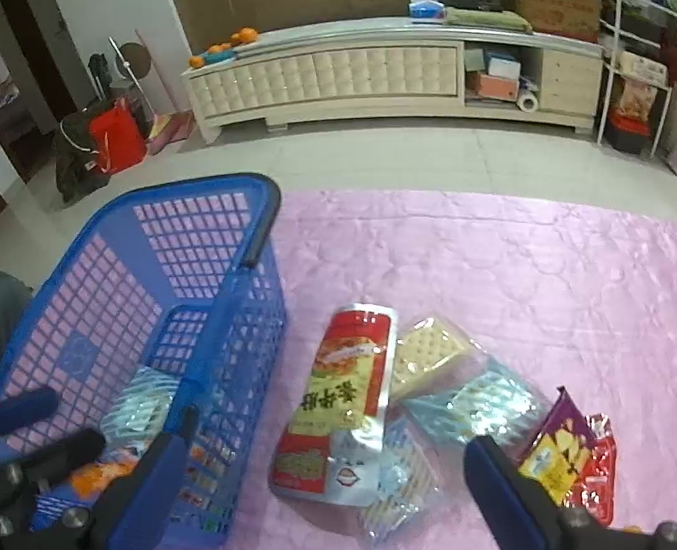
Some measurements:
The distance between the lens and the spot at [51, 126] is 2702 mm.
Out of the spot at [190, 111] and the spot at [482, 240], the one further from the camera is the spot at [190, 111].
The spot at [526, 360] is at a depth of 274 mm.
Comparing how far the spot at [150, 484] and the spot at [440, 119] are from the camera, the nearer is the spot at [150, 484].
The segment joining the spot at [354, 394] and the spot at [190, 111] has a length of 2079 mm.
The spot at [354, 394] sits 241 mm from the camera.
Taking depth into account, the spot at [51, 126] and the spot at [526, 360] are 4057 mm apart.
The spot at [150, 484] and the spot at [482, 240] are 361 mm apart.
